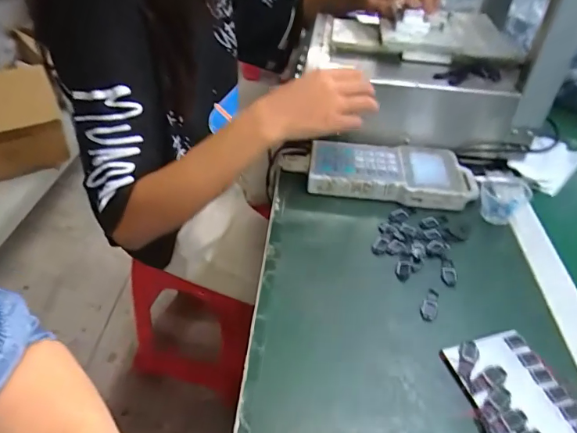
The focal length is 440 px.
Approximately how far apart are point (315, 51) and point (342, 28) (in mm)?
54

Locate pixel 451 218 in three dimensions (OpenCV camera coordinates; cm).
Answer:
(20.8, 0.2, 55.7)

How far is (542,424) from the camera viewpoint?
0.35m

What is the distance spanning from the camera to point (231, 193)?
0.88 m

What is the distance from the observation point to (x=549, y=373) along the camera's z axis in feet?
1.27

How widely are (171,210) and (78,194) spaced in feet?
3.43

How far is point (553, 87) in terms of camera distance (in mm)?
560

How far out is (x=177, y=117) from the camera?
71.4cm

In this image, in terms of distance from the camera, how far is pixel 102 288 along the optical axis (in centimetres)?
146.8

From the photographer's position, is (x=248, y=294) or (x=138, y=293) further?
(x=138, y=293)

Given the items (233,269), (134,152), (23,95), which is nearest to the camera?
(134,152)

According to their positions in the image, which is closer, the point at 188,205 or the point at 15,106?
the point at 188,205

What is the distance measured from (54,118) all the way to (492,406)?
4.285ft

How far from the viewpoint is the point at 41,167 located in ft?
4.30

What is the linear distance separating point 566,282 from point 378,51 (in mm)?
399

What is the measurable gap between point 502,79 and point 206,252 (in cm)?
52.2

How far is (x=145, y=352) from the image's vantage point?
1.04 metres

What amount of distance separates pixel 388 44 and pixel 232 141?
277 mm

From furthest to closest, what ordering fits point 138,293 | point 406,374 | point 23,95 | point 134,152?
point 23,95, point 138,293, point 134,152, point 406,374

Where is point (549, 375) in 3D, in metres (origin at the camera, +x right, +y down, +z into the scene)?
(0.230, 0.140, 0.384)

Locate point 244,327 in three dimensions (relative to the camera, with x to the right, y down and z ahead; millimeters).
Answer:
(-117, 292, 1151)

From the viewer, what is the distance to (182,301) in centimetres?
123.7
